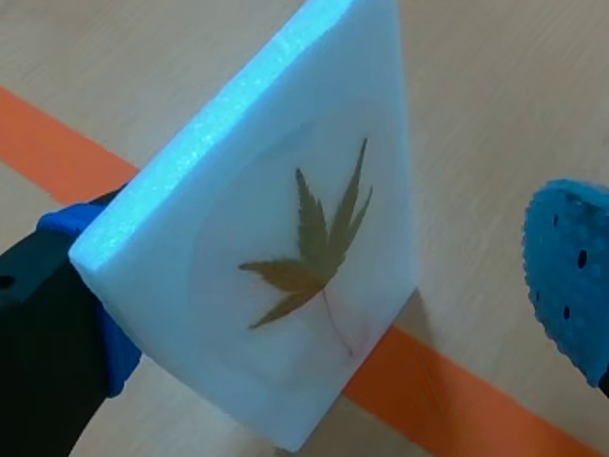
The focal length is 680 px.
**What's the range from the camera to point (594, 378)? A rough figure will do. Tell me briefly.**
About 117 mm.

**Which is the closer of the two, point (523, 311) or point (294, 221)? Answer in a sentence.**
Point (294, 221) sits closer.

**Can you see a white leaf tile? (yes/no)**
yes

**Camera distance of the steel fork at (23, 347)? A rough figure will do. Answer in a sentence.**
I'd need a view that shows the steel fork, and this one doesn't.

